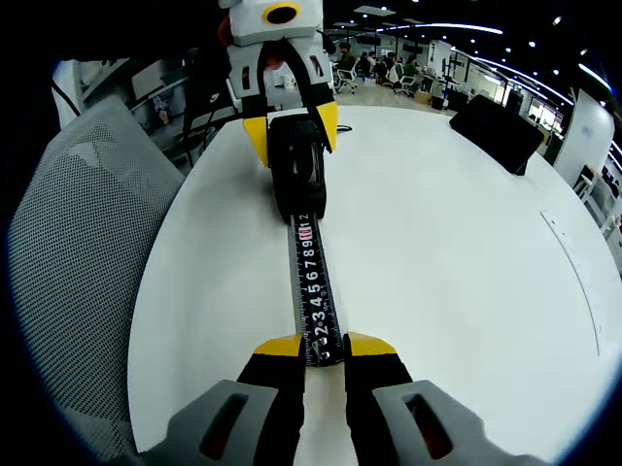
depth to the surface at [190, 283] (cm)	15.1
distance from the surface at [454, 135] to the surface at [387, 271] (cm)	43.2
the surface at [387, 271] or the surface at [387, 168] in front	surface at [387, 271]
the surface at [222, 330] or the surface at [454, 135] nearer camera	surface at [222, 330]
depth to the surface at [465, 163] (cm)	27.7
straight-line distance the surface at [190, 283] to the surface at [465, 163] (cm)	42.4
